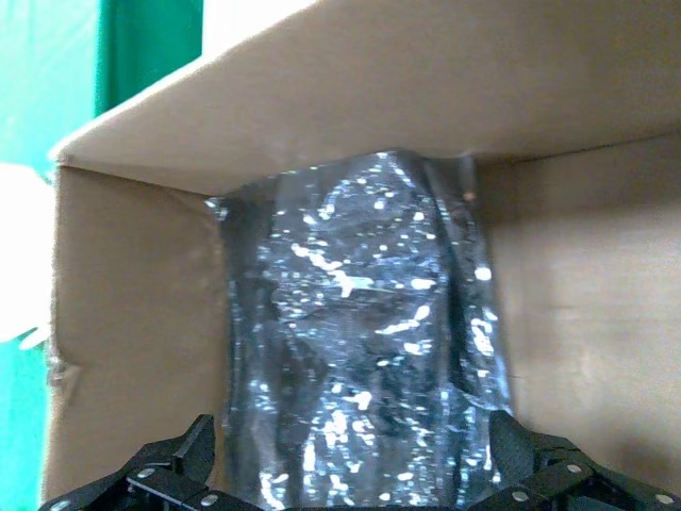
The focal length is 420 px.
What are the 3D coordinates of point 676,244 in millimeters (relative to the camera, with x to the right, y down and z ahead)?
(151, -4, 184)

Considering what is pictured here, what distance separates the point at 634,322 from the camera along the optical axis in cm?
19.1

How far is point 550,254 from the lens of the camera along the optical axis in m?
0.215

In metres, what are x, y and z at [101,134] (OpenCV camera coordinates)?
(-0.105, -0.053, 0.184)

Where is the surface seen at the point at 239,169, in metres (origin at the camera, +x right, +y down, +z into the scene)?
(-0.055, -0.047, 0.234)

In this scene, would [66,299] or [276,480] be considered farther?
[276,480]

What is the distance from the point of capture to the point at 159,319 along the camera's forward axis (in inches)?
9.78

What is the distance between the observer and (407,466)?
199mm

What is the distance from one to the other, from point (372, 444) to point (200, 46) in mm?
756

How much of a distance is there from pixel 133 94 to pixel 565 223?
26.41 inches

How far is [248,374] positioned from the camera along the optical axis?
276 mm

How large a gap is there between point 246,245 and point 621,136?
0.215 meters

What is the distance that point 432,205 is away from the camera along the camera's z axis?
0.686ft

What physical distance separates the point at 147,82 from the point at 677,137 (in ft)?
2.332

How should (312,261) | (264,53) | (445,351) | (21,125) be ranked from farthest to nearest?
(21,125), (312,261), (445,351), (264,53)

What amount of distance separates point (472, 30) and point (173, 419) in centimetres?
25.1

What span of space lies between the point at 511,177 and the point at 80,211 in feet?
0.757

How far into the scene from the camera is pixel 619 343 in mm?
194

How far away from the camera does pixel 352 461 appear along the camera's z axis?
8.24 inches

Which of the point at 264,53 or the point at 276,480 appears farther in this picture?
the point at 276,480

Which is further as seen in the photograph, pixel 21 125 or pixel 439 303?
pixel 21 125

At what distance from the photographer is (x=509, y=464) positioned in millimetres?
137

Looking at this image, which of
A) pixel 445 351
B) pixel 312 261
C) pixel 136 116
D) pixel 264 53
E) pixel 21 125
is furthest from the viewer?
pixel 21 125
